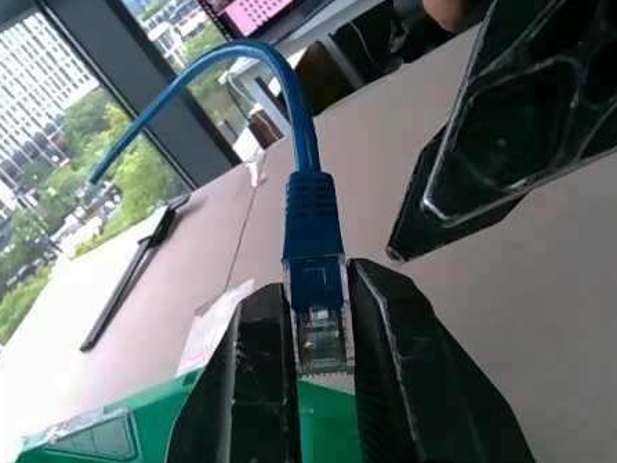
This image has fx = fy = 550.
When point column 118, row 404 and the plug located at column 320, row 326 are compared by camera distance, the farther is point column 118, row 404.
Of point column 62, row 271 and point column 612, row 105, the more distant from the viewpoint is point column 62, row 271.
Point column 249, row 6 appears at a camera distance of 1.57 m.
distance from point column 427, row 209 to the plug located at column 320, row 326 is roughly 0.03 m
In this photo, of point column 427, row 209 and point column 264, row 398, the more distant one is point column 427, row 209.
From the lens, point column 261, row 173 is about 0.63 m away.
